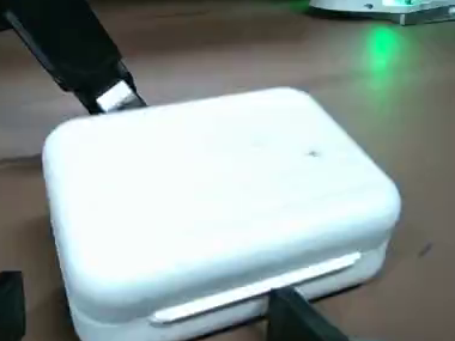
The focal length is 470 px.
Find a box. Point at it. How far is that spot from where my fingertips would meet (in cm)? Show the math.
Where the fingertips would meet: pixel (152, 281), depth: about 15.6 cm
Box: pixel (217, 202), depth: about 13.9 cm
Ahead = object depth - fingertip depth = 13.9 - 15.6 = -1.7 cm
Right of the fingertips: about 2.0 cm
Down from the fingertips: about -2.9 cm
Distance = sqrt(ahead^2 + right^2 + down^2) = sqrt((-1.7)^2 + 2.0^2 + (-2.9)^2) = 3.9 cm
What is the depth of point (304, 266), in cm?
14.0
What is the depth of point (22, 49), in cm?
52.8
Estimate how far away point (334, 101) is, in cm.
33.7
